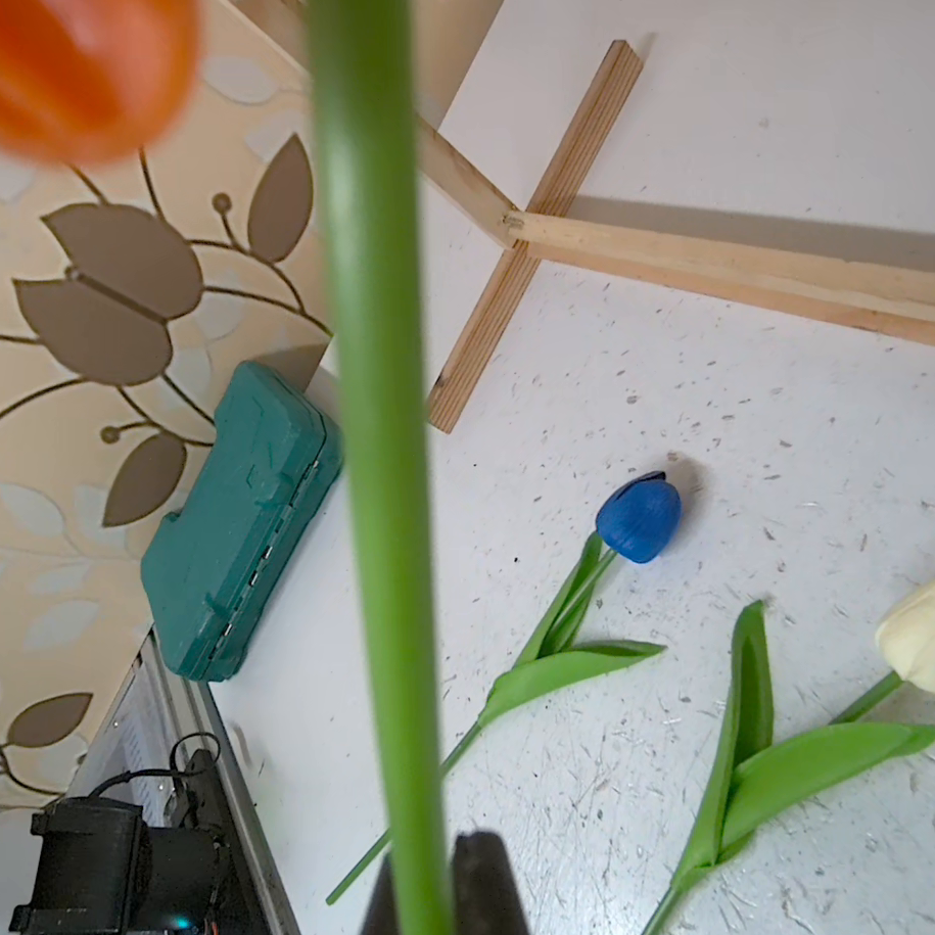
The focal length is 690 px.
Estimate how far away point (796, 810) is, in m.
0.265
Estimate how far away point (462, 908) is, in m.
0.081
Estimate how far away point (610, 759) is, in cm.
32.6
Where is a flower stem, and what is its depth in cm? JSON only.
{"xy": [882, 690], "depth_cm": 24.1}
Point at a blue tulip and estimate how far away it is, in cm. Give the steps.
Pixel: (637, 519)
Edges: (612, 547), (672, 486)
Size in pixels = sqrt((672 - 612)^2 + (547 - 486)^2) = 86 px
True size: about 3.8 cm
Distance = focal length * true size / size in pixels = 690 * 3.8 / 86 = 30.5 cm
